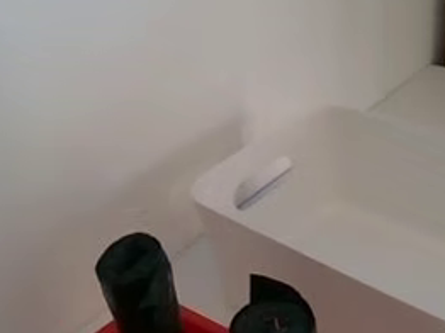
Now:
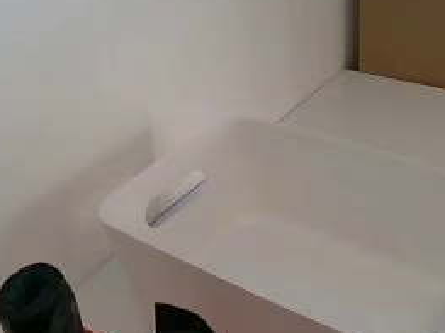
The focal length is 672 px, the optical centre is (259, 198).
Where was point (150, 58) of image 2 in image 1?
[243, 45]
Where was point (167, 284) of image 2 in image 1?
[259, 259]
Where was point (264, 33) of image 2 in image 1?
[354, 24]
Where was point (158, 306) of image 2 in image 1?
[253, 277]
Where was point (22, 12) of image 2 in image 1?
out of view
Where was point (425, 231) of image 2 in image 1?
out of view
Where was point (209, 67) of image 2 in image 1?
[300, 56]
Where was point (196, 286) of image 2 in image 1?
[284, 265]
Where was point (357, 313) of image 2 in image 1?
[442, 304]
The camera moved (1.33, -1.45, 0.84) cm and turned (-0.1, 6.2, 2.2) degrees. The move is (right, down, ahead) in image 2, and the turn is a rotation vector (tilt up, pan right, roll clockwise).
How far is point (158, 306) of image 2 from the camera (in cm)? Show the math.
Match in image 1: (253, 277)
Lens distortion: small
Corrected for the turn = (253, 277) rotated by (0.1, -6.2, -2.2) degrees = (183, 278)
Parallax in y = 278 - 306 = -28 px
Pixels from centre = 278 - 198 = 80 px
Depth = (focal length * move down - pixels from centre * move ahead) / parallax = (672 * (-1.45) - 80 * 0.84) / (-28) = (-974.4 - 67.2) / (-28) = -1041.6 / (-28) = 37.2 cm
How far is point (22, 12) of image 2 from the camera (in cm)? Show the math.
Match in image 1: out of view, so can't triangulate
Depth by eye: about 51.6 cm
